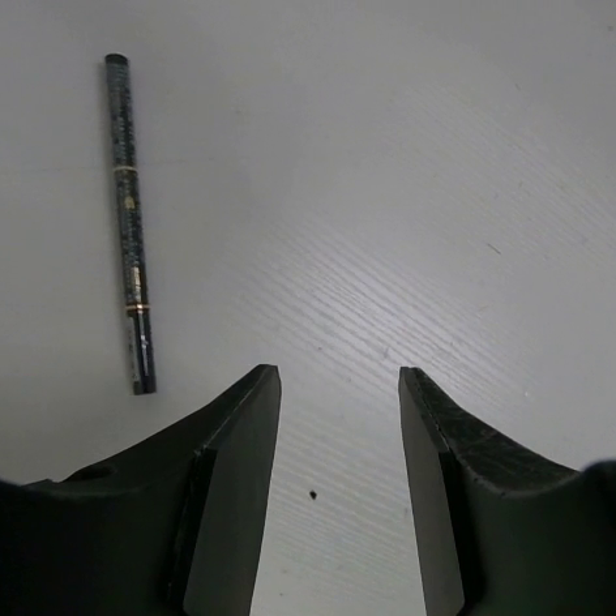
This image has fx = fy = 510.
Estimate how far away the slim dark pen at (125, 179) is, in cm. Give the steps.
True size ≈ 14.3 cm
Edges: (115, 53), (143, 393)
Apparent size = √((143 - 115)² + (393 - 53)²) = 341 px
Depth = focal length × true size / apparent size = 510 × 14.3 / 341 = 21.4 cm
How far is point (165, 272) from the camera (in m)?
0.219
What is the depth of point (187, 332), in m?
0.221
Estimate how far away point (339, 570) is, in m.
0.239
